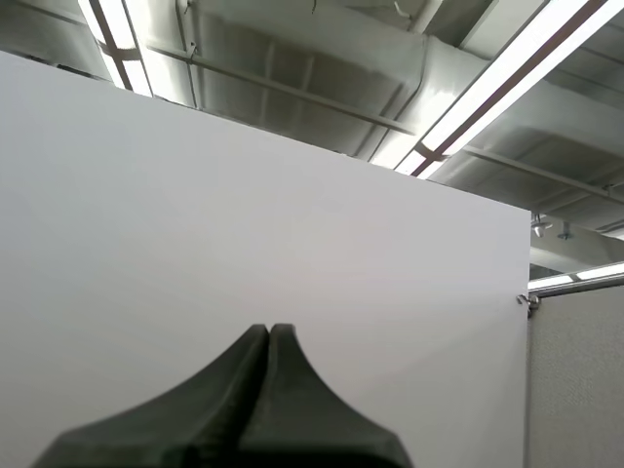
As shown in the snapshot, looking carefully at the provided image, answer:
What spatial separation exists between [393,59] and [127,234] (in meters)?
1.981

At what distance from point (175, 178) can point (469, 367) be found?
0.500 meters

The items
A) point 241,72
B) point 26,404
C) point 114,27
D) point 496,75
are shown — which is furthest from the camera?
point 241,72

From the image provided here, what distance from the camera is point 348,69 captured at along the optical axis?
2.097m

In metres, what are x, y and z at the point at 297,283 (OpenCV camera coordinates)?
(-0.023, 0.063, 0.526)

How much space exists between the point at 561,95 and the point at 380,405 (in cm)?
241.7

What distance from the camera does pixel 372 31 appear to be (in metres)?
2.087

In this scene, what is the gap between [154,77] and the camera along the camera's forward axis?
8.455ft

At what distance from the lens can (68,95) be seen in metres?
0.534

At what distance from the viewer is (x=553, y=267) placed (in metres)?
4.074

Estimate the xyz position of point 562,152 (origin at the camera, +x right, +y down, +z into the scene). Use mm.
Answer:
(1495, -516, 2259)

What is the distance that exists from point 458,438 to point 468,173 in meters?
2.468

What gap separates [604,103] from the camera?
7.409 feet

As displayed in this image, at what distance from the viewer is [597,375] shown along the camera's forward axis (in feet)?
1.444

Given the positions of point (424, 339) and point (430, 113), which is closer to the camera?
point (424, 339)

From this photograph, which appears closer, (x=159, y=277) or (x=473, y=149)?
(x=159, y=277)

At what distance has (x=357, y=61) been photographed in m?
2.034

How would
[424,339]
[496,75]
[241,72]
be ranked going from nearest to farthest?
1. [424,339]
2. [496,75]
3. [241,72]

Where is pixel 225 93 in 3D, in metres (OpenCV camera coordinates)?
(-0.603, -0.985, 2.559)

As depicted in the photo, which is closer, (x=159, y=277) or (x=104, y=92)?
(x=159, y=277)

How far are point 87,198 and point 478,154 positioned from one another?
7.915 feet

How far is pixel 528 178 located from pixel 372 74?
52.74 inches

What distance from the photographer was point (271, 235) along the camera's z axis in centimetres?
53.7
